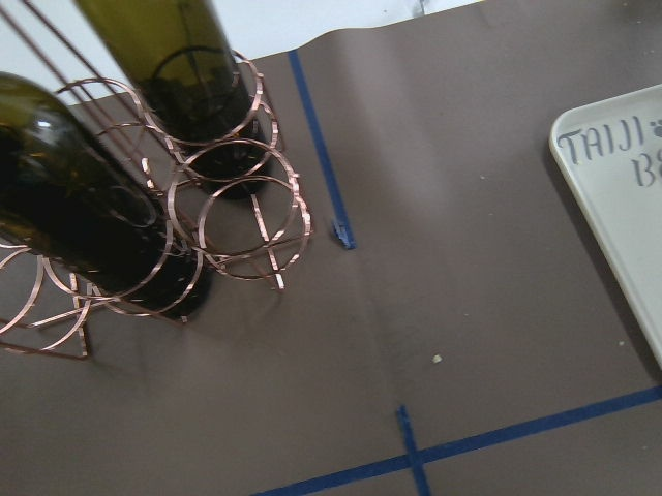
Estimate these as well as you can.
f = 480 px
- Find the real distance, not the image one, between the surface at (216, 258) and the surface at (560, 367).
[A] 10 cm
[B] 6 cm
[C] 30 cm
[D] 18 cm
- [C]
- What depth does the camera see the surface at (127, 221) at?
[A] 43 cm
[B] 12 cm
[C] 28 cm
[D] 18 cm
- [C]
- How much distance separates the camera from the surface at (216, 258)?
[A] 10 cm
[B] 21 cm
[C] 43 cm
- [C]
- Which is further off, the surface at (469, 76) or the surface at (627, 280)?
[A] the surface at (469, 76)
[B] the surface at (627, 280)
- [A]
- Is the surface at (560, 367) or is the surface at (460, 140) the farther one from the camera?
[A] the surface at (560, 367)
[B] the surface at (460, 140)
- [B]
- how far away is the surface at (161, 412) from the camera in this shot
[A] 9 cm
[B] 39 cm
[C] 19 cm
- [B]
